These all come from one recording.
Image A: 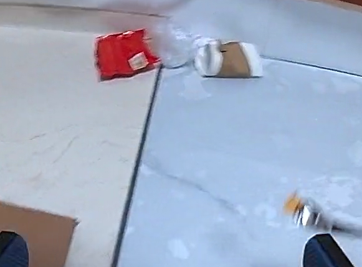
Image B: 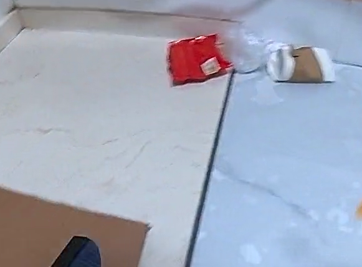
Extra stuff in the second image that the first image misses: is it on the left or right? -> left
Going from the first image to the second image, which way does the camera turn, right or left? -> left
